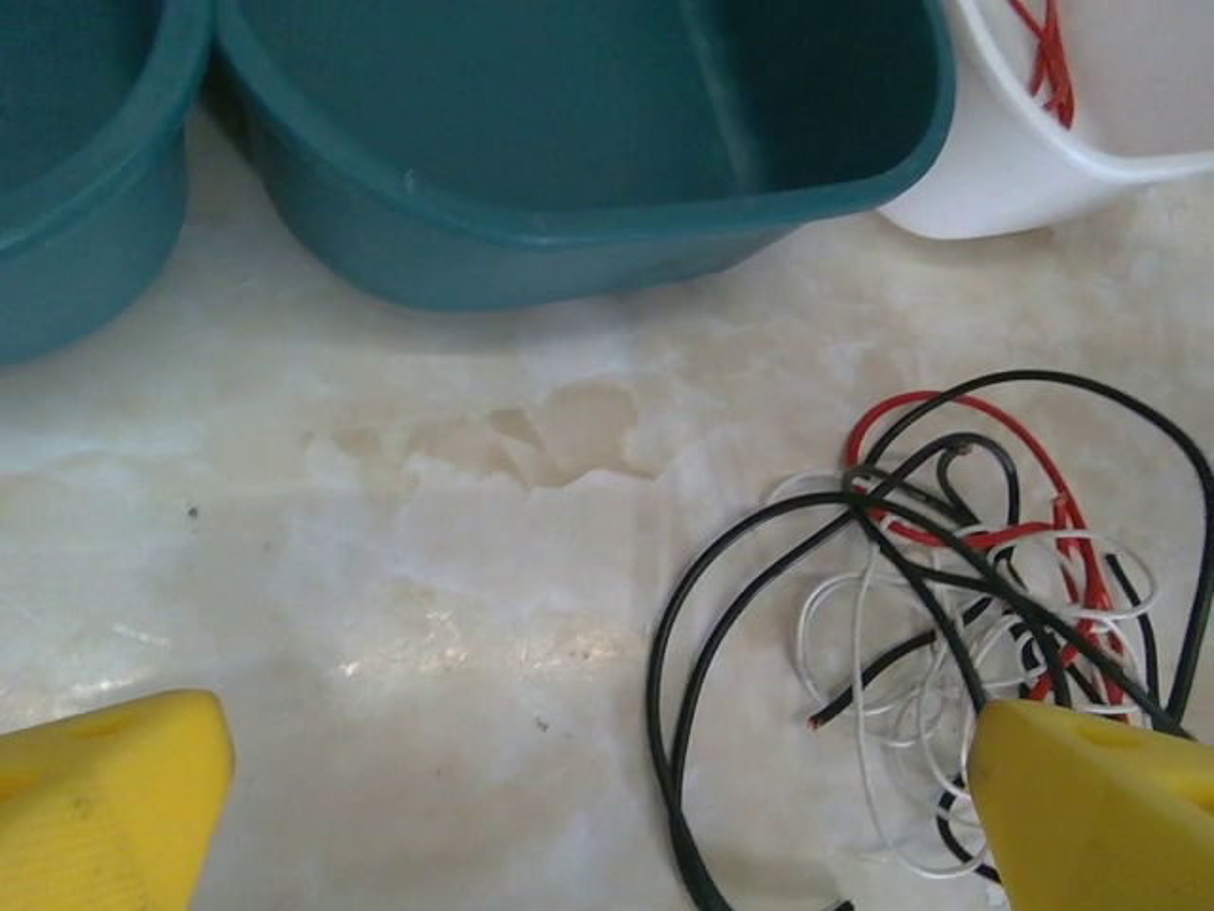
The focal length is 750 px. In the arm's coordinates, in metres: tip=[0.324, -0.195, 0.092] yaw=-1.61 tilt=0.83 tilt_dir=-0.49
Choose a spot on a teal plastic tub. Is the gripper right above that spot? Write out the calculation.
Teal plastic tub: at (469, 152)
Spot straight below the gripper: (446, 706)
Error right in the image ≈ -0.003 m
Error up in the image ≈ 0.135 m
Image right, in the arm's axes = (cos(yaw), sin(yaw)) = (cos(-1.61), sin(-1.61)) = (-0.039, -0.999)
Image up, in the arm's axes = (-sin(yaw), cos(yaw)) = (0.999, -0.039)
Move = error right · image right + error up · image up = -0.003 · (-0.039, -0.999) + 0.135 · (0.999, -0.039) = (0.135, -0.002) m
New position = tip + move = (0.324, -0.195) + (0.135, -0.002) = (0.459, -0.197) m
Distance to move = √(0.135² + (-0.002)²) = 0.135 m
Lined up (within 0.02 m)? 0.135 ≥ 0.02, so no
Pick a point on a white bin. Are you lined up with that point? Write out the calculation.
White bin: at (1013, 171)
Spot straight below the gripper: (446, 706)
Error right in the image ≈ 0.136 m
Error up in the image ≈ 0.139 m
Image right, in the arm's axes = (cos(yaw), sin(yaw)) = (cos(-1.61), sin(-1.61)) = (-0.039, -0.999)
Image up, in the arm's axes = (-sin(yaw), cos(yaw)) = (0.999, -0.039)
Move = error right · image right + error up · image up = 0.136 · (-0.039, -0.999) + 0.139 · (0.999, -0.039) = (0.134, -0.141) m
New position = tip + move = (0.324, -0.195) + (0.134, -0.141) = (0.458, -0.336) m
Distance to move = √(0.134² + (-0.141)²) = 0.195 m
Lined up (within 0.02 m)? 0.195 ≥ 0.02, so no
